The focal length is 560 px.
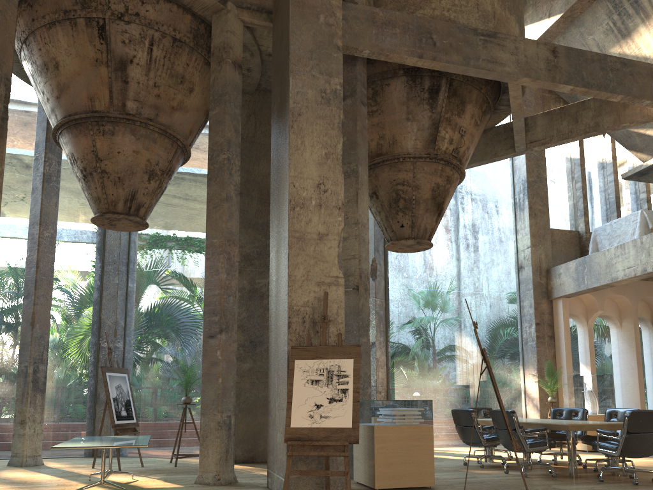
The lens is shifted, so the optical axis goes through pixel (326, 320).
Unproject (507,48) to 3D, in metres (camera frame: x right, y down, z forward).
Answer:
(2.65, -3.99, 8.22)

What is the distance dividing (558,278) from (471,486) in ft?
24.8

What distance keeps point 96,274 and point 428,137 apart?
1245 inches

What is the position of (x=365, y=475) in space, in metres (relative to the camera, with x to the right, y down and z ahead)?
(0.46, 1.80, 6.54)

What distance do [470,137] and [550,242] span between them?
493cm

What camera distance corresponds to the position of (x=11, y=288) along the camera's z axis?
40037 millimetres

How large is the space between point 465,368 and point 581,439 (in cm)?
4814

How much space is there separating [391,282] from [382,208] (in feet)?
140

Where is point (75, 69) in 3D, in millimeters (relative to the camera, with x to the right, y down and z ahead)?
(-3372, -3371, 7531)

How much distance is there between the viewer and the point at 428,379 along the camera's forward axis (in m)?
48.1

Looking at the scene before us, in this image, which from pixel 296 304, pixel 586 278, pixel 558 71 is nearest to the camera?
pixel 296 304

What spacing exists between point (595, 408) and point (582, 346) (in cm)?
552

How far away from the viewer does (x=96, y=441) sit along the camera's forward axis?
6.43m

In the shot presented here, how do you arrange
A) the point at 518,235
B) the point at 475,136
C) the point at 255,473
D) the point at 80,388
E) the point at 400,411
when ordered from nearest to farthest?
1. the point at 255,473
2. the point at 475,136
3. the point at 518,235
4. the point at 400,411
5. the point at 80,388

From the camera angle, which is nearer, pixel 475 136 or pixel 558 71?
pixel 558 71

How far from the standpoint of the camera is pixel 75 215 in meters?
46.0

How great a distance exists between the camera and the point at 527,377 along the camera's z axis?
12969 mm

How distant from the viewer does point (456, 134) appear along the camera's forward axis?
357 inches

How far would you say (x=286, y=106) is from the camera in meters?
6.34

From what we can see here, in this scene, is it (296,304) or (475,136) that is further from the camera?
(475,136)

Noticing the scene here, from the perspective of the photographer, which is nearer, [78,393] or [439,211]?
[439,211]

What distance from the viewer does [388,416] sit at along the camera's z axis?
30.3 metres

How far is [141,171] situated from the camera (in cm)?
807
